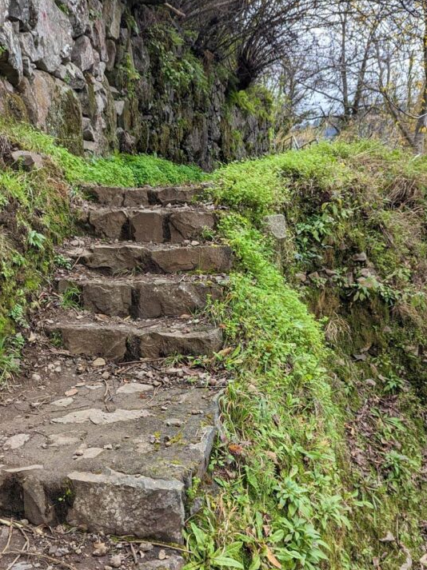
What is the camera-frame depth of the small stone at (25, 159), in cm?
379.5
